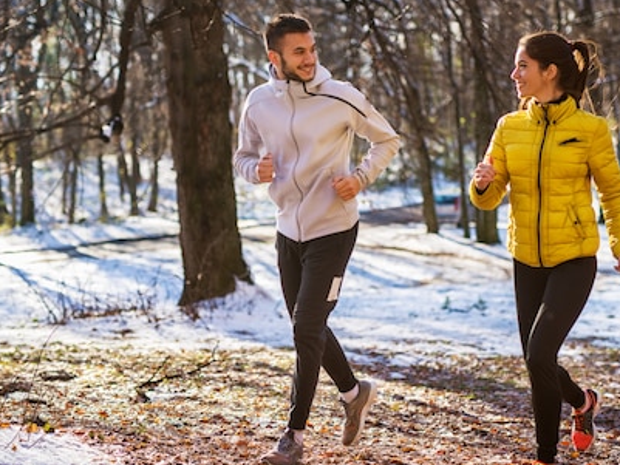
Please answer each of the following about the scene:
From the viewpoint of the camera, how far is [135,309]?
11346 mm

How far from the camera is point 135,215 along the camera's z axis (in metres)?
34.2

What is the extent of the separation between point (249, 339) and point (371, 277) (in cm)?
950

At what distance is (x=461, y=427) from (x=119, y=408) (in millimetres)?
2061

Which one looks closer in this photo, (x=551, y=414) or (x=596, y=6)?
(x=551, y=414)

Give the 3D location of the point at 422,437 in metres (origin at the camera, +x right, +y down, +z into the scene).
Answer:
(0.64, 1.17, 5.75)

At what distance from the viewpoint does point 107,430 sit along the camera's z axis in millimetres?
5414

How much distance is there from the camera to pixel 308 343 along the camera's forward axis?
474 cm

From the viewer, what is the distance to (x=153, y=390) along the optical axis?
6.77m

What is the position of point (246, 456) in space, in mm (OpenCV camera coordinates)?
(-315, 1114, 5025)

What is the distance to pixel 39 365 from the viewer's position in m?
7.63

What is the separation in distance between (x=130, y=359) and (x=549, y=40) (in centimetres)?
492

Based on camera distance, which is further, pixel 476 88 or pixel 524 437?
pixel 476 88

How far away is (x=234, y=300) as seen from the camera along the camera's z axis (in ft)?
38.2

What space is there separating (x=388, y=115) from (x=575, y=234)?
30.8 feet

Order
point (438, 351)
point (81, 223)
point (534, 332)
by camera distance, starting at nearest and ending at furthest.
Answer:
point (534, 332) → point (438, 351) → point (81, 223)

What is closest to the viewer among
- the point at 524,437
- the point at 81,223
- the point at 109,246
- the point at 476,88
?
the point at 524,437

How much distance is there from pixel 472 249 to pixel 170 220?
12.2m

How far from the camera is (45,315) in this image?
42.2 feet

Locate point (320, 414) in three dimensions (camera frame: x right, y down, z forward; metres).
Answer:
(0.07, 1.13, 6.27)

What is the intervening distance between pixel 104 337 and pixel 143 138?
2836 cm

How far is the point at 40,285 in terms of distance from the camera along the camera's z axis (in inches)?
702

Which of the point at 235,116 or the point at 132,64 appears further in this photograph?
the point at 235,116
